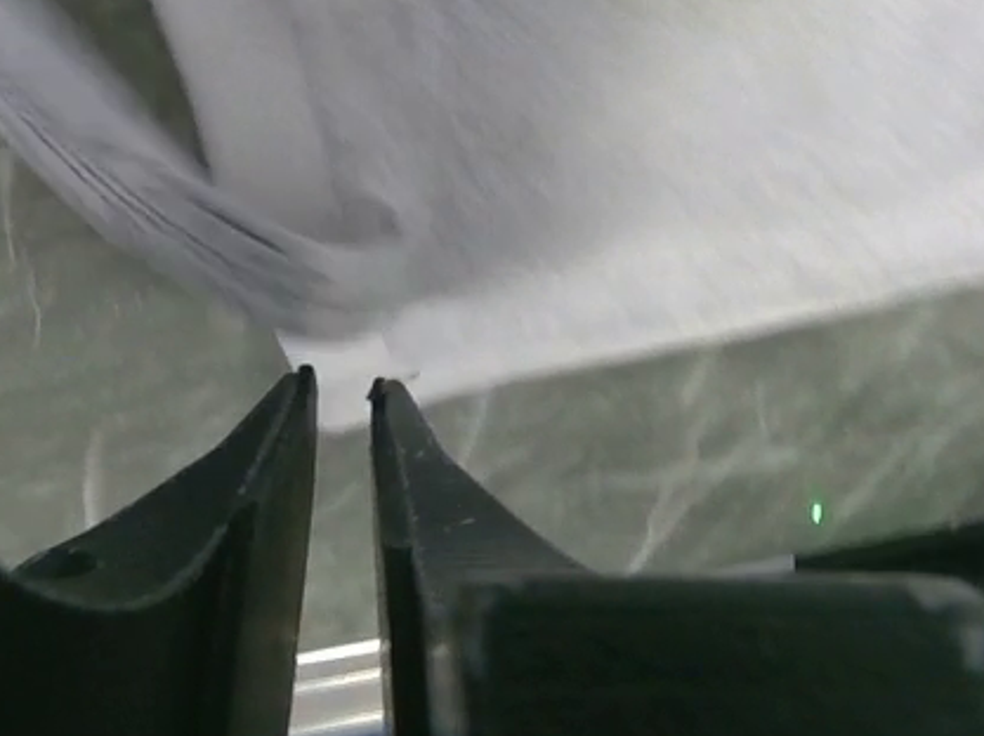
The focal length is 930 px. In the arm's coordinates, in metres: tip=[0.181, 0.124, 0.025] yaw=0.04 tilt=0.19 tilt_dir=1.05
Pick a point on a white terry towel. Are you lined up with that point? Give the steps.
White terry towel: pixel (643, 34)
Going straight down, the gripper lands at: (336, 323)
Gap right in the image ≈ 0.046 m
Gap up in the image ≈ 0.050 m
Image right, in the arm's axes = (cos(yaw), sin(yaw)) = (cos(0.04), sin(0.04)) = (0.999, 0.040)
Image up, in the arm's axes = (-sin(yaw), cos(yaw)) = (-0.040, 0.999)
Move = gap right * image right + gap up * image up = 0.046 * (0.999, 0.040) + 0.050 * (-0.040, 0.999) = (0.044, 0.052) m
New position = tip + move = (0.181, 0.124) + (0.044, 0.052) = (0.225, 0.176) m
Distance to move = sqrt(0.044^2 + 0.052^2) = 0.068 m
Lined up (within 0.02 m)? 0.068 >= 0.02, so no
